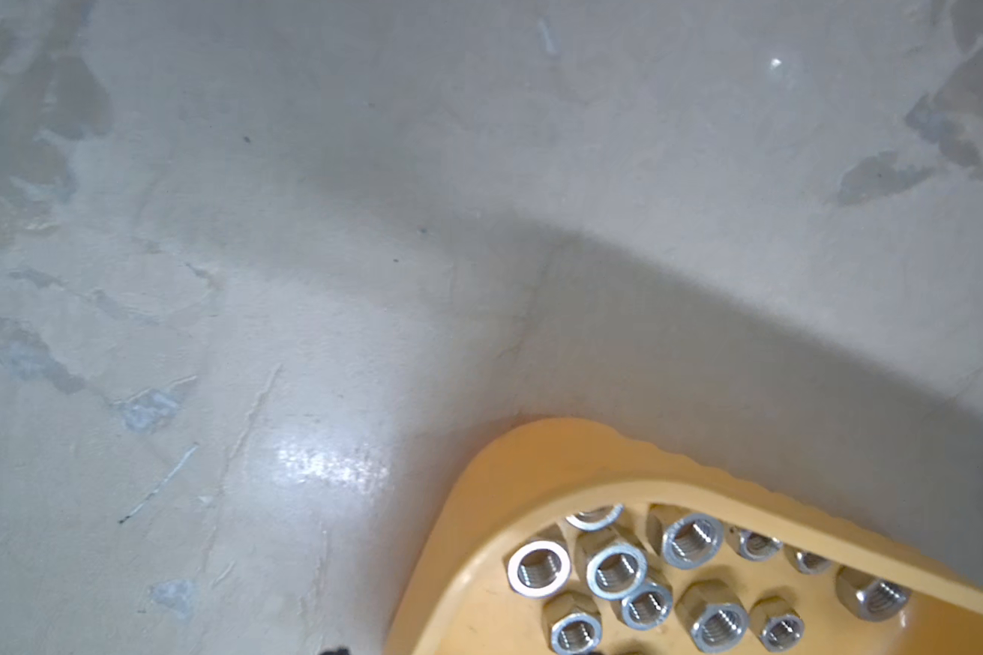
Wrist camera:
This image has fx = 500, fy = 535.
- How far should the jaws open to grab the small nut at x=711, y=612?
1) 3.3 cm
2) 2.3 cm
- 2) 2.3 cm
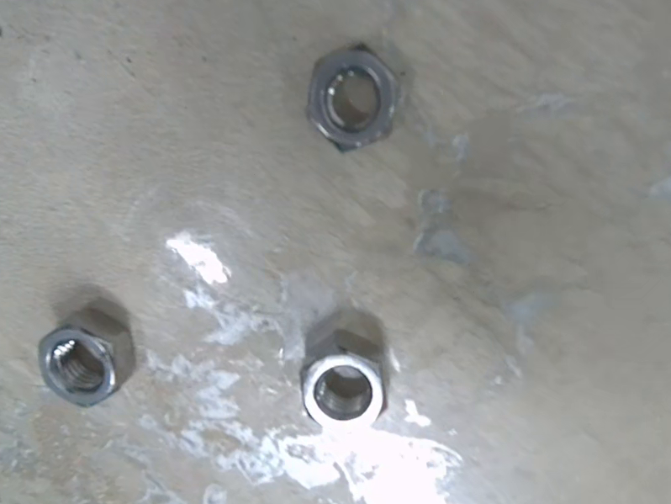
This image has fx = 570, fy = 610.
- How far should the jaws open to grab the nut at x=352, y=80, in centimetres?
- 1.7 cm
